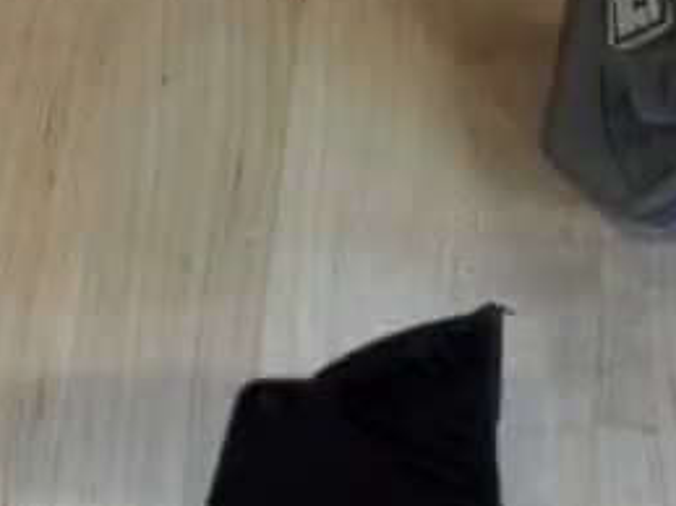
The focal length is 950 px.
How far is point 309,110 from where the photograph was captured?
273 millimetres

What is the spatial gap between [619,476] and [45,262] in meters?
0.161

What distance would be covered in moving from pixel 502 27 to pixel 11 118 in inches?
5.38

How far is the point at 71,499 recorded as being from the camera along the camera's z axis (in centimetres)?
24.4

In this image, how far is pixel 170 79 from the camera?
27.3 cm

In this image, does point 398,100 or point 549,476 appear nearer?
point 549,476

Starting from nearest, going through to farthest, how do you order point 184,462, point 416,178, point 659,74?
point 659,74
point 184,462
point 416,178

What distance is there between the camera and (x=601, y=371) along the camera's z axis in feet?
0.844

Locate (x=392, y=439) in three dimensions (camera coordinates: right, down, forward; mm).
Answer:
(8, 27, 135)

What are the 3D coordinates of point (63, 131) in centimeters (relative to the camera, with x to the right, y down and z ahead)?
(-7.0, -3.2, 26.9)

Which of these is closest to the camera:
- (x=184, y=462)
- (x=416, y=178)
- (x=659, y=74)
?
(x=659, y=74)

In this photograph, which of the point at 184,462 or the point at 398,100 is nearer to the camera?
the point at 184,462

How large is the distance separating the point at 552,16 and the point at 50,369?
0.171 m

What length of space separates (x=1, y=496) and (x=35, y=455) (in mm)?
12

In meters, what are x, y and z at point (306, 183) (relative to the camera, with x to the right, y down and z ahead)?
(-0.008, -0.019, 0.267)

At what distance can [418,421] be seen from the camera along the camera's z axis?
140 millimetres

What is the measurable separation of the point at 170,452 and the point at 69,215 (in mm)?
67

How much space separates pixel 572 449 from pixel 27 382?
0.461 feet

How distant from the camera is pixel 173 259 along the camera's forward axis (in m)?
0.261

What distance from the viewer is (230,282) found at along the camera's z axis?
259 mm

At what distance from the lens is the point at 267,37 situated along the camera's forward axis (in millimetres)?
278

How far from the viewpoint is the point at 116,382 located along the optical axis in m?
0.252

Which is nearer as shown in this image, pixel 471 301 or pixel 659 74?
pixel 659 74
